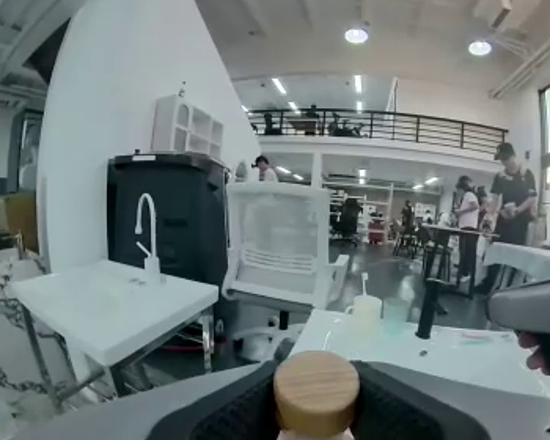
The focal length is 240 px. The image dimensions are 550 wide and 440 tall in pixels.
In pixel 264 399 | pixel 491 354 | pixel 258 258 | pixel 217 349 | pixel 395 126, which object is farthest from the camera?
pixel 395 126

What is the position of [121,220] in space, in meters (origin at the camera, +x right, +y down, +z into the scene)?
(-0.799, -0.008, 1.161)

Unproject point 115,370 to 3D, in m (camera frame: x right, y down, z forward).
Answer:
(-0.388, 0.338, 0.452)

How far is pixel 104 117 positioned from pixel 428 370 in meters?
1.66

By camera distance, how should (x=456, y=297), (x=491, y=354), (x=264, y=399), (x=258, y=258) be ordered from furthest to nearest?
(x=456, y=297)
(x=258, y=258)
(x=491, y=354)
(x=264, y=399)

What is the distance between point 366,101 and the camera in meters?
5.80

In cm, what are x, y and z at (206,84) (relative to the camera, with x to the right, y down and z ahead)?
(-95.8, -184.7, 304.4)

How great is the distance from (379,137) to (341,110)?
1246mm

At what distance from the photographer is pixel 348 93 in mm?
5850

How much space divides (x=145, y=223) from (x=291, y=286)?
0.77m

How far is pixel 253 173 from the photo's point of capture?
14.907 feet

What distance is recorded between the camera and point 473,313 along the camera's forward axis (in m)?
1.61

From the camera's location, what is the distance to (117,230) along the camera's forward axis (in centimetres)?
116.8

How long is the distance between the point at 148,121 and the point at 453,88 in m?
6.78

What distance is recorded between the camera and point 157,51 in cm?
215.5

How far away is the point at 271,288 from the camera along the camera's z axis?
99.1 centimetres

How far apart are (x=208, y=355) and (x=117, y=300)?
0.40m

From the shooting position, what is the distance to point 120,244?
1.16 meters

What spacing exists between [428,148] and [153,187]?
6.11 meters

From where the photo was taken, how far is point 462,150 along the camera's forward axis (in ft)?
15.64

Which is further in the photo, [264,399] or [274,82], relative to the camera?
[274,82]

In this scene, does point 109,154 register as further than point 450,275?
No

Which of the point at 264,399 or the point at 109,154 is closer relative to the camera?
the point at 264,399
